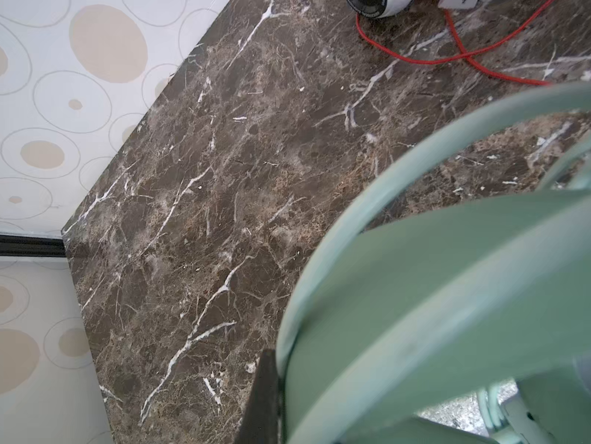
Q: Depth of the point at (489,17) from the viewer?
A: about 10.5in
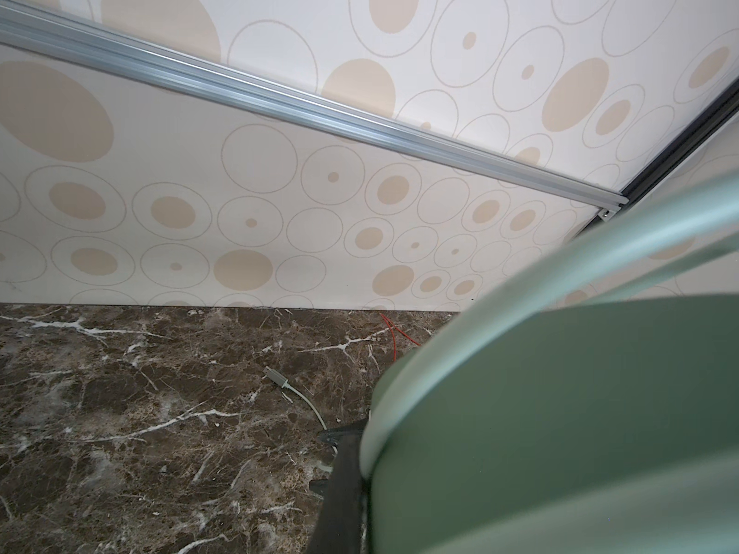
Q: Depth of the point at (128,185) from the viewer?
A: about 16.8in
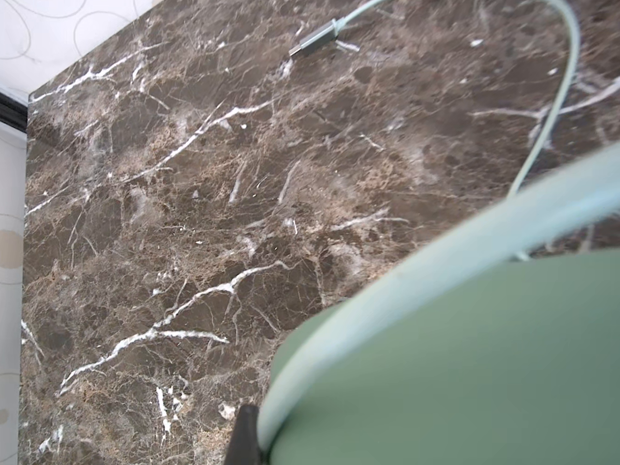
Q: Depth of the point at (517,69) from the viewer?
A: about 10.3in
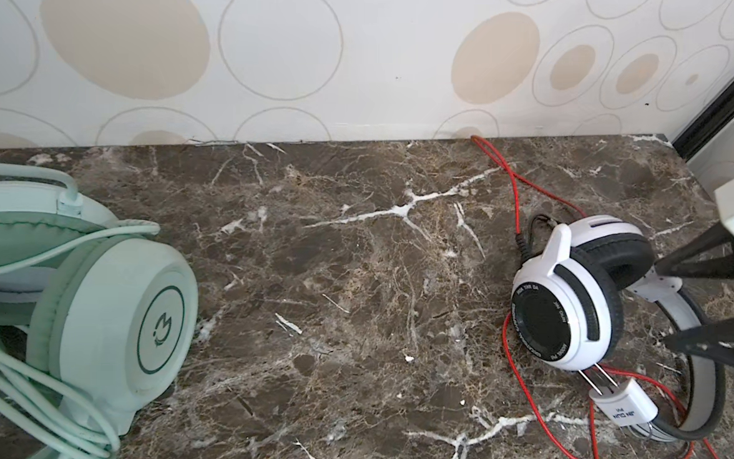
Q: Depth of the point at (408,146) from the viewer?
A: about 19.6in
